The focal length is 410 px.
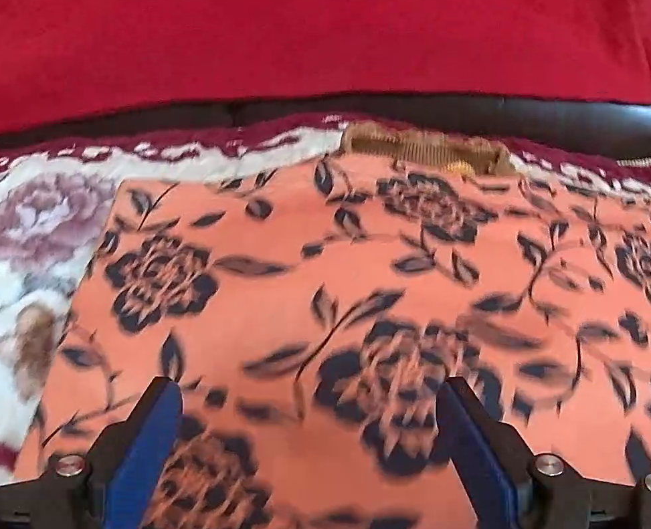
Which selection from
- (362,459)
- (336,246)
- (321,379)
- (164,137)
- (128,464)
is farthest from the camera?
(164,137)

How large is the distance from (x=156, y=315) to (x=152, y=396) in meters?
0.121

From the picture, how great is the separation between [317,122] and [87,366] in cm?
30.5

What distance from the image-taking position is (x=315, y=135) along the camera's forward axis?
1.192 feet

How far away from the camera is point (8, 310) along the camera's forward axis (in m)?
0.223

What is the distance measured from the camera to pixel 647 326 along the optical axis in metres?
0.179

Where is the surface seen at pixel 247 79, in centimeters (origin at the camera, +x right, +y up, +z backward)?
(-8.9, 21.6, -43.8)

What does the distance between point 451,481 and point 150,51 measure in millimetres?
519

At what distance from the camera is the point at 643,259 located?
0.724 feet

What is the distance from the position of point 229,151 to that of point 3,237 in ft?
0.747

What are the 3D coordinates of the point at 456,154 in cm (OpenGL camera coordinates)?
(10.4, 8.6, -30.5)

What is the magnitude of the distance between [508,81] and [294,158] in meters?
0.297

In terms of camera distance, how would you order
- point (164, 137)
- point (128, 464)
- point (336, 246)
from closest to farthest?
1. point (128, 464)
2. point (336, 246)
3. point (164, 137)

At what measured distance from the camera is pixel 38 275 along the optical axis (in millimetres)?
251

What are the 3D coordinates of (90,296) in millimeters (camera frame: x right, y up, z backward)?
(-139, -19, -215)

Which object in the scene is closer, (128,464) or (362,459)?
(128,464)

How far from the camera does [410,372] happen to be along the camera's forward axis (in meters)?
0.163

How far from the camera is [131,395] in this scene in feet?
0.573

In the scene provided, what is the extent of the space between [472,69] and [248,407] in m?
0.446

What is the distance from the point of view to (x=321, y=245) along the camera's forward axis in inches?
8.73

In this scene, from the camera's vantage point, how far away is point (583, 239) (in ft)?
0.749

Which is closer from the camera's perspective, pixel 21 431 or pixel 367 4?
pixel 21 431

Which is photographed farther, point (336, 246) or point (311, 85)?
point (311, 85)
